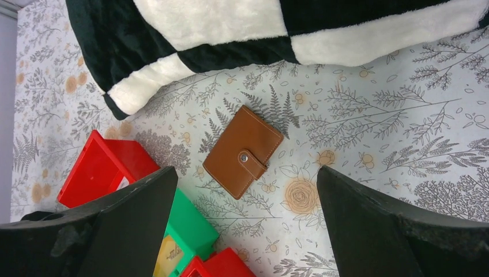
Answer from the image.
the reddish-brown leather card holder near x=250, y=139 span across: 102 mm
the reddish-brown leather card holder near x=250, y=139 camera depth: 321 mm
